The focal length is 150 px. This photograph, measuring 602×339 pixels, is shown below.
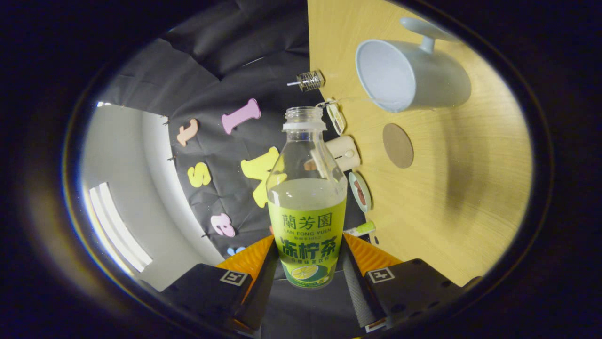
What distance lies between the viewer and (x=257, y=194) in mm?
915

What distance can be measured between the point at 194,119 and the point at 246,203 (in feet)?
2.743

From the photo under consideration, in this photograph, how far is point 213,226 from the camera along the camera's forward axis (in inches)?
39.71

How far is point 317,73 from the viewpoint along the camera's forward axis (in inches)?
18.91

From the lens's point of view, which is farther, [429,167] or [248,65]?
[248,65]

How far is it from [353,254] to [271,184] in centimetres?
8.3

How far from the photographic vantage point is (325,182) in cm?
9.2

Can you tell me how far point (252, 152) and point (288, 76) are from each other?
1.920ft

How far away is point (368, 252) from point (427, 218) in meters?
0.245

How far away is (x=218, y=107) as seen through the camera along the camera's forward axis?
0.820 metres

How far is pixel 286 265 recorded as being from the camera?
0.360 feet

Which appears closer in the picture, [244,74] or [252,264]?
[252,264]

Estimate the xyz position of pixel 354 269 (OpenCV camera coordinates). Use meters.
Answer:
(0.031, 0.070, 0.073)

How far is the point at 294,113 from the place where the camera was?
0.094 m

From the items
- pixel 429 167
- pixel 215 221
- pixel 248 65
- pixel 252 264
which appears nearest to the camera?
pixel 252 264

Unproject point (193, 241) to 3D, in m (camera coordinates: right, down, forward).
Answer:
(-1.308, 0.916, 1.196)

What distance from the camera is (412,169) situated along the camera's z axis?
248 millimetres

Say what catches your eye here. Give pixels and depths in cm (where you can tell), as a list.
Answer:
- coaster (398, 145): 27.0 cm
- bottle (307, 207): 8.7 cm
- cup (409, 76)
